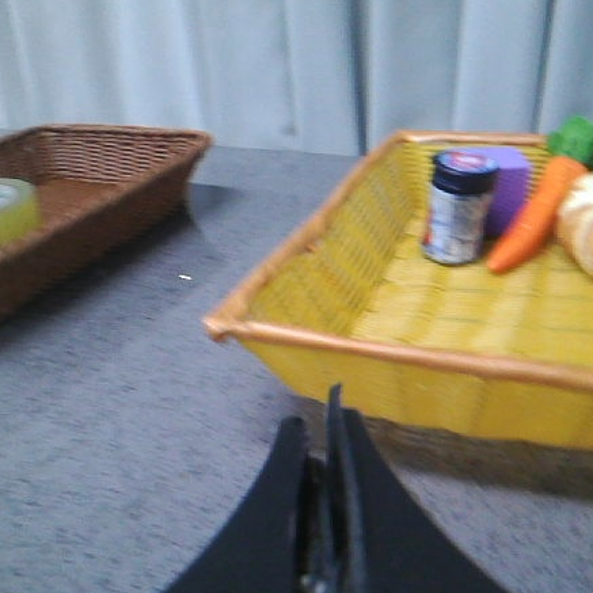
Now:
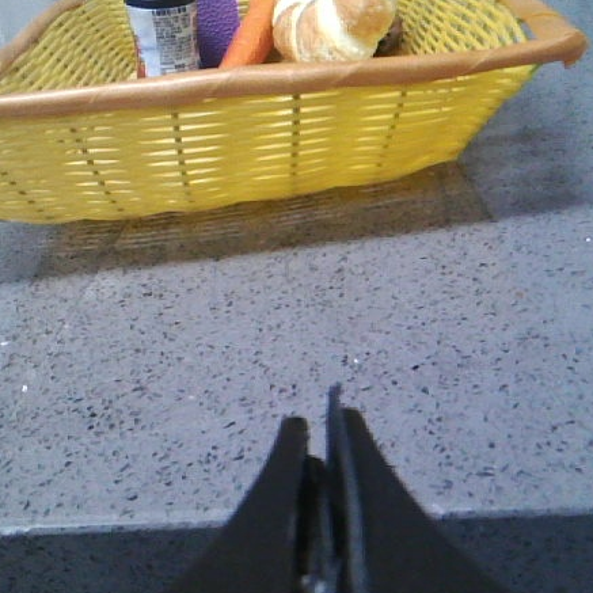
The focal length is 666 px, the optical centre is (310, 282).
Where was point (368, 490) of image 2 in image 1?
on the gripper
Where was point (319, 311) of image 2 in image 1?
[579, 590]
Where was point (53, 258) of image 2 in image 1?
hidden
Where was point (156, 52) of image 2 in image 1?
[447, 227]
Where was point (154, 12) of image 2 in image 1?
[454, 197]
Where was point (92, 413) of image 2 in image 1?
out of view
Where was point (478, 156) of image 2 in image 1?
out of view
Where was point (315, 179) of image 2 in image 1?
out of view
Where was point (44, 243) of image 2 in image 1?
hidden
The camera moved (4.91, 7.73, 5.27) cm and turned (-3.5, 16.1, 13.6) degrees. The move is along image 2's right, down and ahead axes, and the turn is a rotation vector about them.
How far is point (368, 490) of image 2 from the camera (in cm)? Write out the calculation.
Match in image 1: it moves with the camera, so can't triangulate
Depth by eye ~ 8.6 cm
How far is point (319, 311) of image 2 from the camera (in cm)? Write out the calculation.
Match in image 1: (579, 590)
Lens distortion: small
With the camera's turn undone = (579, 590) rotated by (3.5, -16.1, -13.6) degrees = (429, 477)
Parallax in y = 477 - 311 = 166 px
Pixels from centre = 477 - 282 = 195 px
Depth = (focal length * move down - pixels from centre * move ahead) / parallax = (666 * 7.73 - 195 * 5.27) / 166 = (5148.18 - 1027.65) / 166 = 4120.53 / 166 = 24.8 cm
